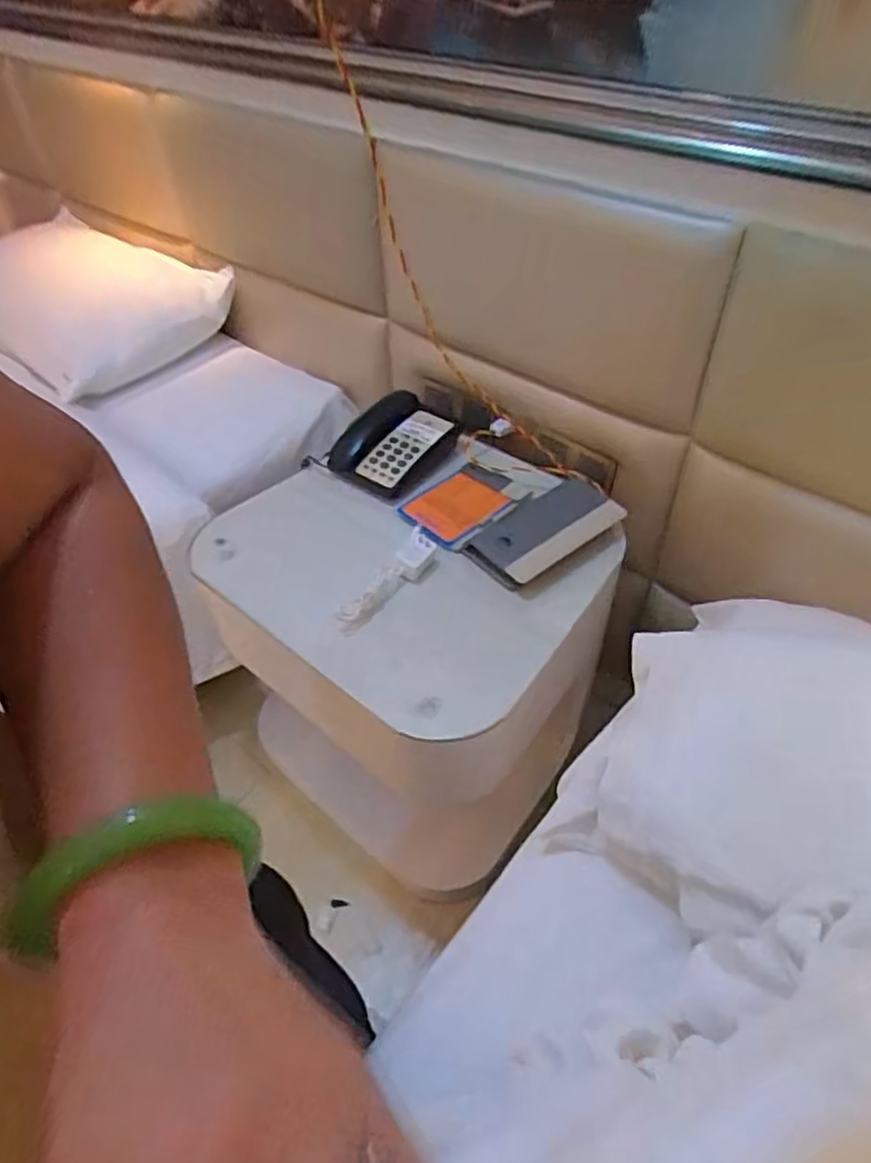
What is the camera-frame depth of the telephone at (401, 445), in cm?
123.5
